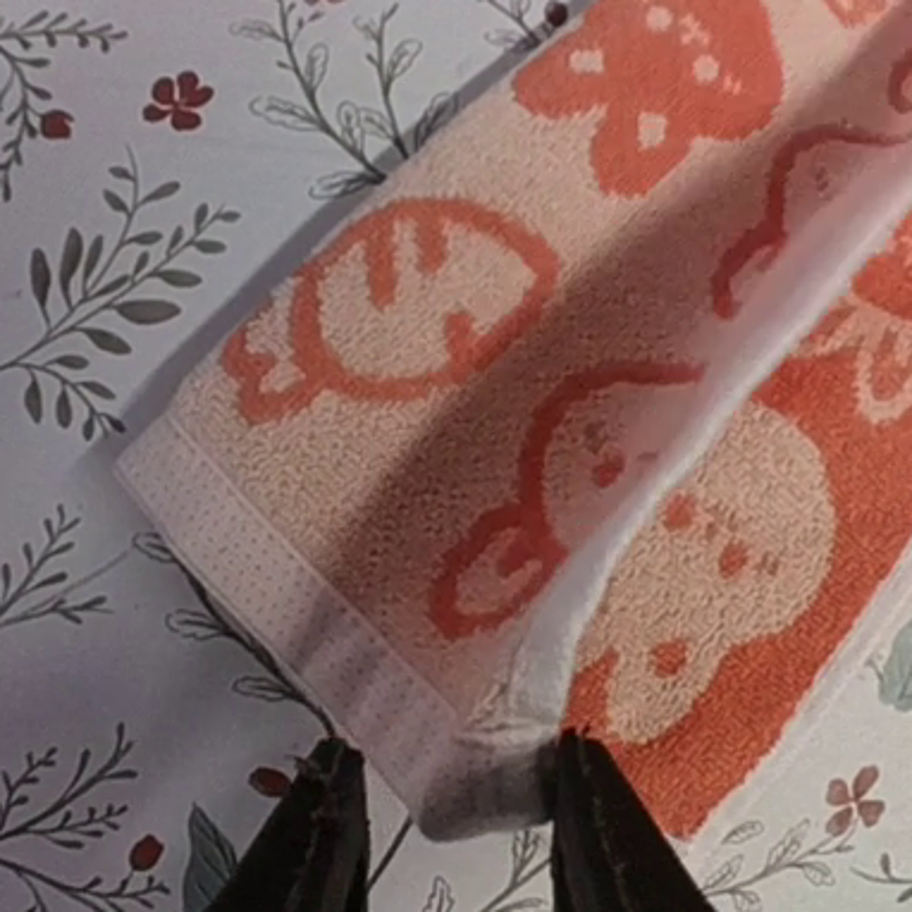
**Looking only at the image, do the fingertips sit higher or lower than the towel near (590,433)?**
Lower.

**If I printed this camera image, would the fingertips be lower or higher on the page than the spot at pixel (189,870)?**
Higher.

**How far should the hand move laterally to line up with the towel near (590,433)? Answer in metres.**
0.023 m right.

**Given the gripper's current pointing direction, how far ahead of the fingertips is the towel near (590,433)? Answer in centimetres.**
6.4 cm.

